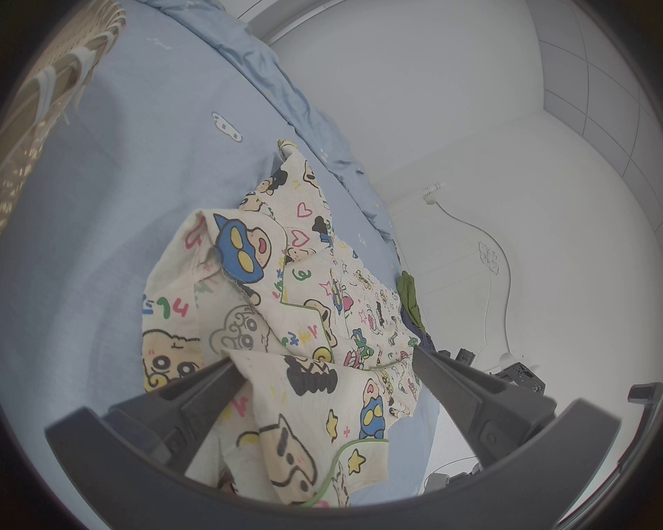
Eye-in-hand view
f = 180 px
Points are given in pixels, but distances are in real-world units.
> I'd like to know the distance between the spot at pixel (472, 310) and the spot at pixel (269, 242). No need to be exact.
45 in.
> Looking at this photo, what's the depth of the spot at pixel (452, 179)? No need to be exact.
47 in.
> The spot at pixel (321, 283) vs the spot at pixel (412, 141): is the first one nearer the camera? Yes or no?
Yes.
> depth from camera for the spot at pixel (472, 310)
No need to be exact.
33 in.
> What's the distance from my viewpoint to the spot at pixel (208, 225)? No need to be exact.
3 in.
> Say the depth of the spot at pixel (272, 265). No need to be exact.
5 in.
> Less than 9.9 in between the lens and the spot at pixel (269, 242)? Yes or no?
Yes.
